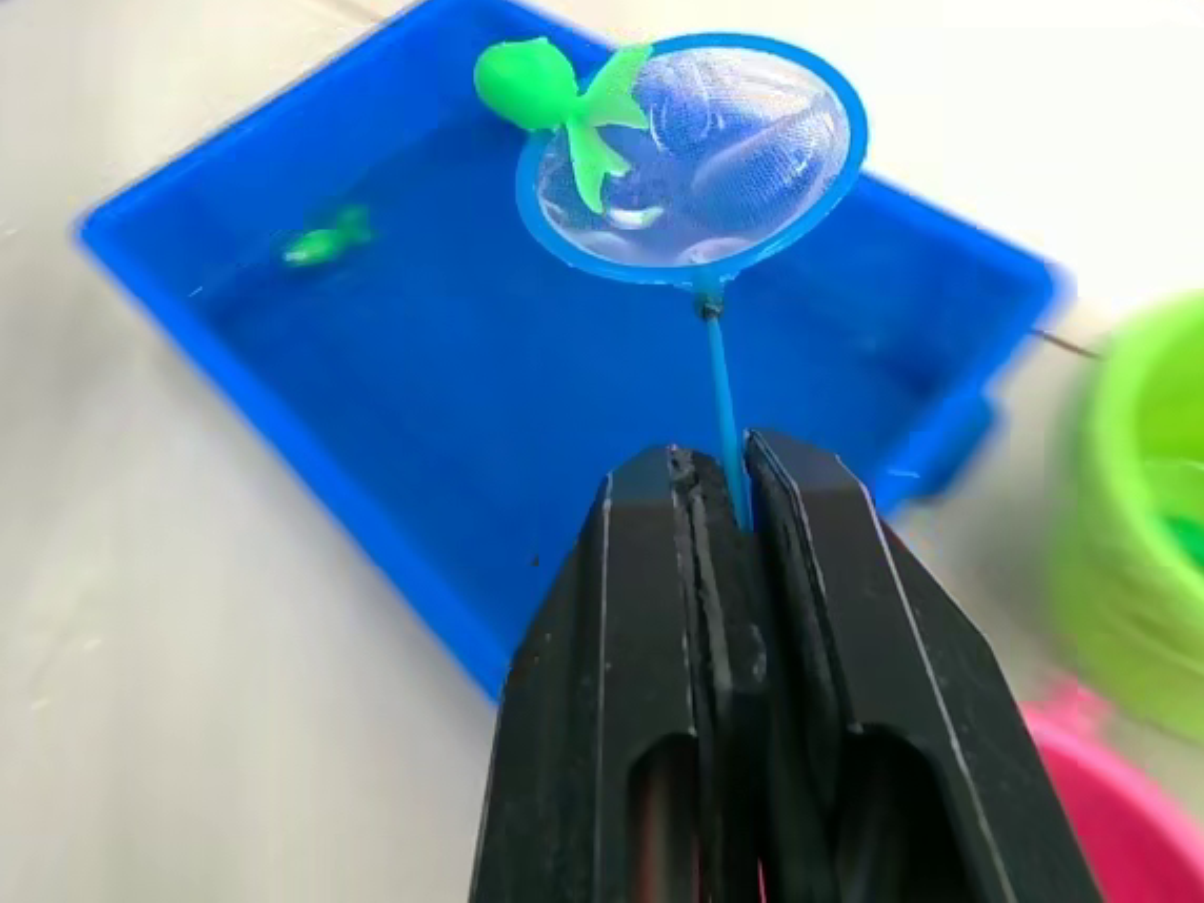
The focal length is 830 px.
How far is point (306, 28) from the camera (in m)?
0.494
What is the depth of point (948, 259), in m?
0.252
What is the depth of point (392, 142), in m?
0.376
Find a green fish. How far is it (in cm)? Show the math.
Location: (320, 245)
Edges: (286, 262), (368, 218)
Size in the image = √((368 − 286)² + (262 − 218)²) = 93 px
Actual size ≈ 3.9 cm
Distance from the camera = focal length × actual size ÷ size in the image = 830 × 3.9 ÷ 93 = 34.8 cm
